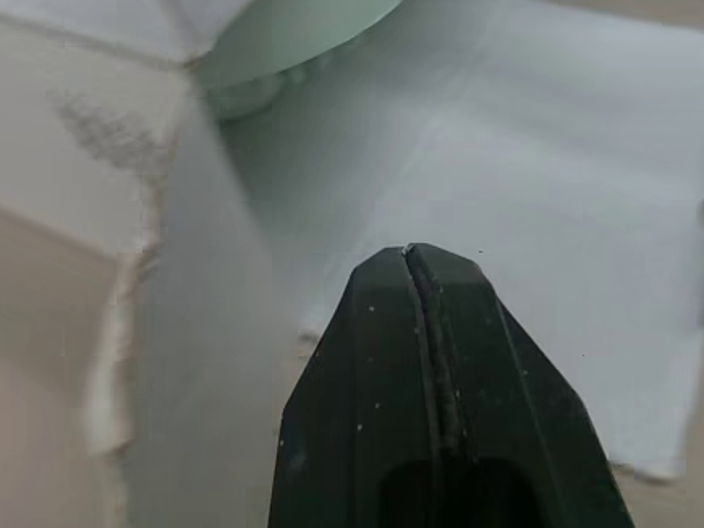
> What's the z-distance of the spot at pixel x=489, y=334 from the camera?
Around 6.9cm.
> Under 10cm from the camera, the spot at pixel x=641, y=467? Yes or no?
No.
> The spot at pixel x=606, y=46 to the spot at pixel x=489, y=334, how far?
Around 16.8cm.
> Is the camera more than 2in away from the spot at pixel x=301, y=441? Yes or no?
Yes.
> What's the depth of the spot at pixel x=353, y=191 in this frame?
Around 17.6cm.
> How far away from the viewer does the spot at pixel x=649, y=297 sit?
Around 14.7cm.
